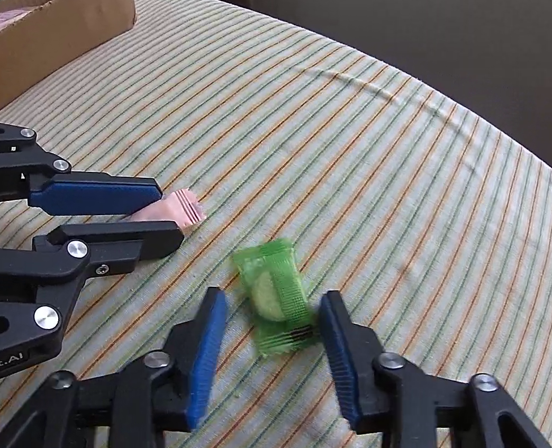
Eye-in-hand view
the green snack packet at 276,302 → the open cardboard box at 55,25 length: 25.1 centimeters
the open cardboard box at 55,25 farther than the green snack packet at 276,302 by: 4.9 centimeters
distance between the spot at pixel 172,375 and the spot at pixel 44,237: 6.4 centimeters
estimated depth of the spot at pixel 60,296: 7.9 centimeters
